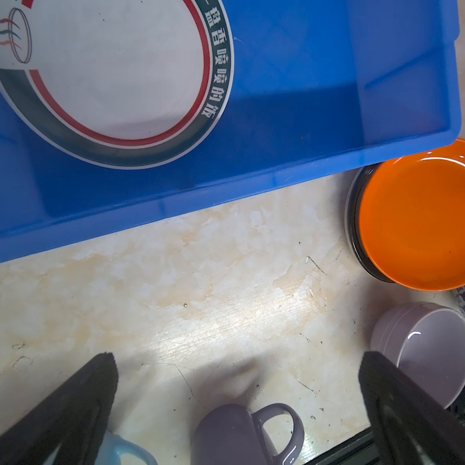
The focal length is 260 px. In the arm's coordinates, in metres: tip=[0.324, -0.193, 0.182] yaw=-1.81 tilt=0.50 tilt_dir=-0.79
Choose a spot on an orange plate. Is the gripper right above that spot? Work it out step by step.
Orange plate: pixel (439, 197)
Spot straight below the gripper: (184, 269)
Error right in the image ≈ 0.278 m
Error up in the image ≈ 0.067 m
Image right, in the arm's axes = (cos(yaw), sin(yaw)) = (cos(-1.81), sin(-1.81)) = (-0.237, -0.972)
Image up, in the arm's axes = (-sin(yaw), cos(yaw)) = (0.972, -0.237)
Move = error right × image right + error up × image up = 0.278 × (-0.237, -0.972) + 0.067 × (0.972, -0.237) = (-0.001, -0.286) m
Target = tip + move = (0.324, -0.193) + (-0.001, -0.286) = (0.323, -0.479) m
Length of the move = √((-0.001)² + (-0.286)²) = 0.286 m
Lined up (within 0.02 m)? 0.286 ≥ 0.02, so no
